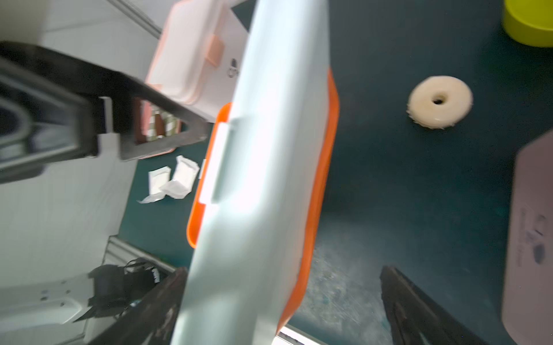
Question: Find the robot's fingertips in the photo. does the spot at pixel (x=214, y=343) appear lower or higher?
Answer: lower

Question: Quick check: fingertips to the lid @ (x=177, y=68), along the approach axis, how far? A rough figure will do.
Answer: around 34 centimetres

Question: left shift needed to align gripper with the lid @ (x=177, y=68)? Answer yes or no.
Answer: yes

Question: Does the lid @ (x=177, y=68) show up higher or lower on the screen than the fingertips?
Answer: higher

